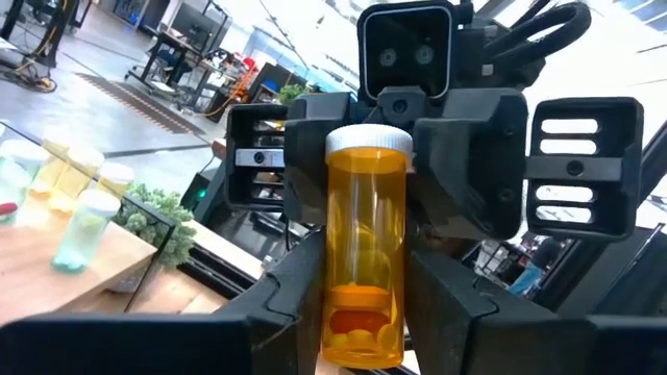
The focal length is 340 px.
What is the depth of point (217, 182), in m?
1.66
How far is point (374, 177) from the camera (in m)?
0.09
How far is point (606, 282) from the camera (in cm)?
239.7
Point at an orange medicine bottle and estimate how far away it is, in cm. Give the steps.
Location: (369, 147)
Opposite edges: (326, 245), (402, 247)
Size in pixels = sqrt((402 - 326)**2 + (247 - 245)**2) = 76 px
True size ~ 2.1 cm
Depth = focal length * true size / size in pixels = 340 * 2.1 / 76 = 9.4 cm
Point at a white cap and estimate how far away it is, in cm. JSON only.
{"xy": [98, 201], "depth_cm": 24.8}
